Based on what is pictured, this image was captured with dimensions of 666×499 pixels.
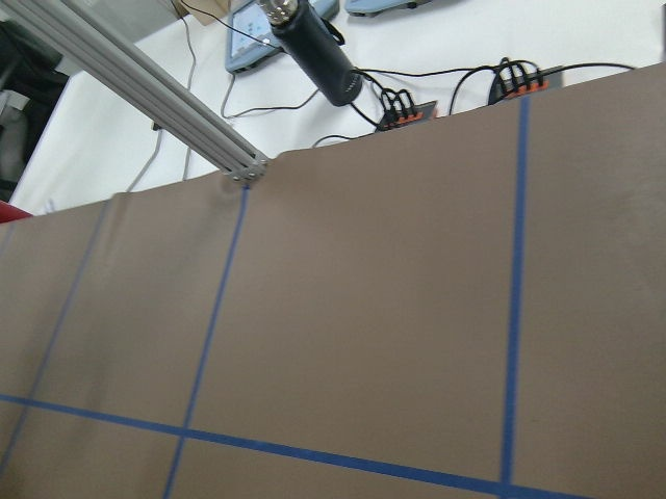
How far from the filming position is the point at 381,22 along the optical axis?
827 millimetres

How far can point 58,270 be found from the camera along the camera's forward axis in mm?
769

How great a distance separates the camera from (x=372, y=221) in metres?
0.539

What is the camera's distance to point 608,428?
36.5cm

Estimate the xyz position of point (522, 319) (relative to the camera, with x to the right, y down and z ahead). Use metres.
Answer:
(0.168, 0.064, 0.425)

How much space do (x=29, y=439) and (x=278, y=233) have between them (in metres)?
0.437

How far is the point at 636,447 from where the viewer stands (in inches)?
13.87

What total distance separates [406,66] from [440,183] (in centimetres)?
31.6

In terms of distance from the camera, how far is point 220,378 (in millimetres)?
542

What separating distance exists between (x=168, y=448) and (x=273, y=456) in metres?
0.139

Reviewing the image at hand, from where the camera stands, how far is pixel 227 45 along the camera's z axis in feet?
3.285

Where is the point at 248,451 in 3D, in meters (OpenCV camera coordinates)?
(-0.087, 0.209, 0.490)

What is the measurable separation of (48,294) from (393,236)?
1.876 ft

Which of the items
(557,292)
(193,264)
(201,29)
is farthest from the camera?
(201,29)

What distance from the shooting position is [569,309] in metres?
0.411

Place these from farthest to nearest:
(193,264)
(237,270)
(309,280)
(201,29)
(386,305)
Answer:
(201,29), (193,264), (237,270), (309,280), (386,305)

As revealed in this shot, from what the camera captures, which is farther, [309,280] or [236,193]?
[236,193]

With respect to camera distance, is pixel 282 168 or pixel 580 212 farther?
pixel 282 168

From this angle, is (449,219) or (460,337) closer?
(460,337)

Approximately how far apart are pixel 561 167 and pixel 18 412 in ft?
2.498

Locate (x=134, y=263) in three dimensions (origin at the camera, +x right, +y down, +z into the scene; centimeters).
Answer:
(-28.6, 2.3, 69.2)

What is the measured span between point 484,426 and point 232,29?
35.99 inches

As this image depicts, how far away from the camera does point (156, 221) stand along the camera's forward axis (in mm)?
710
